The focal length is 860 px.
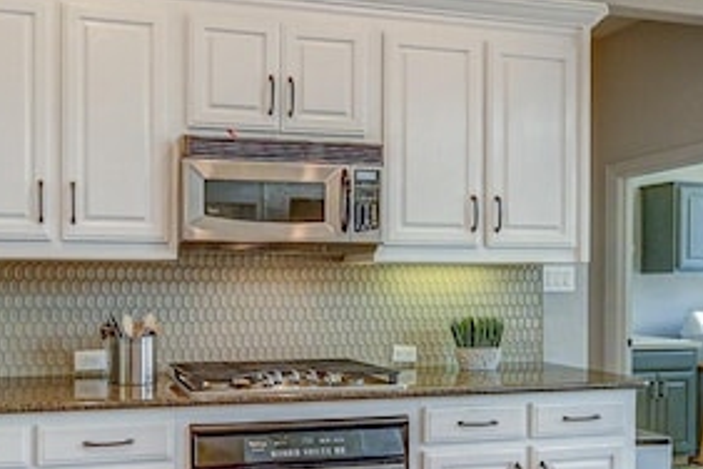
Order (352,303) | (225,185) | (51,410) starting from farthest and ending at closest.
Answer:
(352,303) > (225,185) > (51,410)

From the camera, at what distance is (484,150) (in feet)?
11.4

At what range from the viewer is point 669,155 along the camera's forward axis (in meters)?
5.11

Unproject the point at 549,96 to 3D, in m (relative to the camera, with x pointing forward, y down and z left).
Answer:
(3.56, -0.54, -0.79)

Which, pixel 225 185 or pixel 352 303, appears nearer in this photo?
pixel 225 185

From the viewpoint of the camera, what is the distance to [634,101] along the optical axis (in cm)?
547

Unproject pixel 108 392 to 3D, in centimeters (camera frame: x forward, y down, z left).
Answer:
(276, 52, 80)

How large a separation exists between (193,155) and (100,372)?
907 mm

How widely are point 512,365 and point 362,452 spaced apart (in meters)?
1.15

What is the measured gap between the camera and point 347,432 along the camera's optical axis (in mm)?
2805

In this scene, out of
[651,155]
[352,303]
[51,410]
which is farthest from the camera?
[651,155]

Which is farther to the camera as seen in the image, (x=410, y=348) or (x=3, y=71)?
(x=410, y=348)

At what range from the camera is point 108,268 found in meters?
3.28

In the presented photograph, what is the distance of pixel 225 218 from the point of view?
9.92 ft

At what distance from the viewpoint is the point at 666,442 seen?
3.53m

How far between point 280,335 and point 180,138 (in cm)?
91

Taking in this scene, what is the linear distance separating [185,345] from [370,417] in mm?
890

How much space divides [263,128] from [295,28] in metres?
0.39

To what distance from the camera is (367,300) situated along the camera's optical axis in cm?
362

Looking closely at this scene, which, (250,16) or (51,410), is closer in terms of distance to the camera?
(51,410)

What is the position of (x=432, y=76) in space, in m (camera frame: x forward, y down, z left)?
(3.41, -0.59, -0.31)

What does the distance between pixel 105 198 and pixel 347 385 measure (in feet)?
3.45

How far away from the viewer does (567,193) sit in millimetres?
3577
